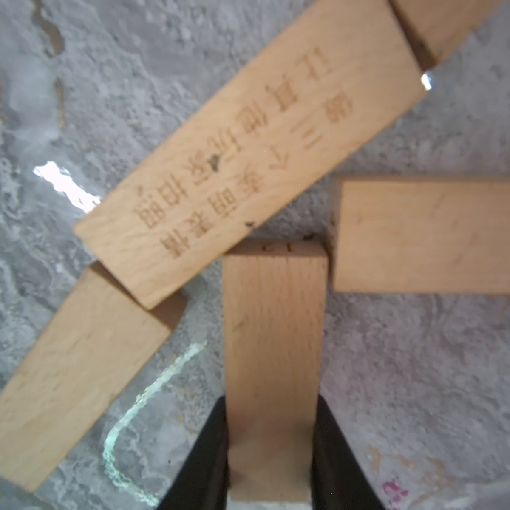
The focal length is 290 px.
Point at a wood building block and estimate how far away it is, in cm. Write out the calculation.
Location: (480, 236)
Edges: (502, 180), (502, 293)
Apparent size = 293 - 180 = 113 px
Physical size ≈ 2.5 cm
Depth = focal length × physical size / apparent size = 290 × 2.5 / 113 = 6.4 cm
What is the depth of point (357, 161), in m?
0.072
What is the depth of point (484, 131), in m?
0.070
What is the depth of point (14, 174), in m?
0.074
